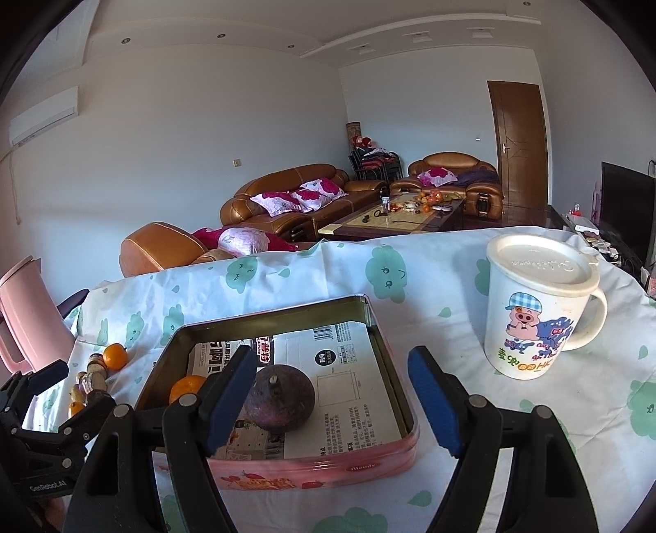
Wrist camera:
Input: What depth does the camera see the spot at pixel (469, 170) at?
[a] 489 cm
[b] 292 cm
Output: [b] 292 cm
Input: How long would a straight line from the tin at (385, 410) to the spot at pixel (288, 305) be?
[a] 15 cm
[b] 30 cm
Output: [a] 15 cm
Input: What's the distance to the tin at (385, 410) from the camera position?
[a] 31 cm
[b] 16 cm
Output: [b] 16 cm
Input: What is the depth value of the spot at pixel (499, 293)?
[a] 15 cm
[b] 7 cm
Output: [a] 15 cm
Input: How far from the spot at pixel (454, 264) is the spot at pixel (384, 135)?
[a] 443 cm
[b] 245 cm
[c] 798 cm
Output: [a] 443 cm
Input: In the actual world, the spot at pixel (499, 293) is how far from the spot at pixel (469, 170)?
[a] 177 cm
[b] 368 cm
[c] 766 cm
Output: [b] 368 cm
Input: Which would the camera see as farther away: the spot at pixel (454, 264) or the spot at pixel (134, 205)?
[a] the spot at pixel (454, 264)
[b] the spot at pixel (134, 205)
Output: [b] the spot at pixel (134, 205)
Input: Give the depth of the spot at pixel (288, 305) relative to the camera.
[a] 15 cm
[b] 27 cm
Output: [b] 27 cm
